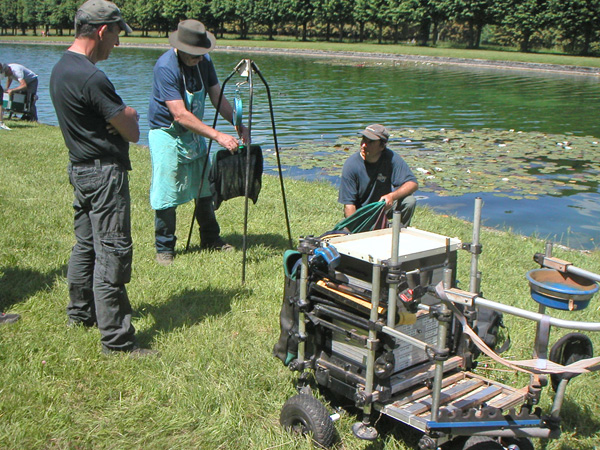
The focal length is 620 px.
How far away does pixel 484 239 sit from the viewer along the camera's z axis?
7.07 meters

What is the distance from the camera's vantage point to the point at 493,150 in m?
13.6

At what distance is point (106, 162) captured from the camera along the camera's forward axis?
12.4 feet

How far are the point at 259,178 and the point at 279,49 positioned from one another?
55.9 m

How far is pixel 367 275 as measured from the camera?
10.5 ft

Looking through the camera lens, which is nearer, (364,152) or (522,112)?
(364,152)

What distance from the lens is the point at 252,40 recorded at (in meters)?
77.2

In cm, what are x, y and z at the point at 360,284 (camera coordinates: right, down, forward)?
(32, 31, 325)

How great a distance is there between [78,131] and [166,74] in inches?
72.6

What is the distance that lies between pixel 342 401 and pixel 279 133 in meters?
13.6

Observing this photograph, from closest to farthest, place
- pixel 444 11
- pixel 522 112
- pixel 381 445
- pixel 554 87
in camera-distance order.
1. pixel 381 445
2. pixel 522 112
3. pixel 554 87
4. pixel 444 11

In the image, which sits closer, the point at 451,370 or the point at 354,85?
the point at 451,370

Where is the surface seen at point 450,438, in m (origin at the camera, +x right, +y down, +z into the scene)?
(0.70, 0.99, 2.88)

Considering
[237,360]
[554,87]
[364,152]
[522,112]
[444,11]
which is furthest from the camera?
[444,11]

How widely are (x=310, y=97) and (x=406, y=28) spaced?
2086 inches

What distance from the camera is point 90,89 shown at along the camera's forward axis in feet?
11.6

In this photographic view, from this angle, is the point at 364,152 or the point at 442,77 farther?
the point at 442,77

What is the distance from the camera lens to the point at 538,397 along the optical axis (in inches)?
118

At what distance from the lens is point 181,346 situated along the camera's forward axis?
13.4 feet

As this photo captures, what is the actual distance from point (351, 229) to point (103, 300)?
166cm

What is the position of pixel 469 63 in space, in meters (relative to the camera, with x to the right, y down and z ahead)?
(12.31, -11.73, 44.88)

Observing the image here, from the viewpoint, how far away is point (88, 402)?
3.43 meters

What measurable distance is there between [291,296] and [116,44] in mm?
1869
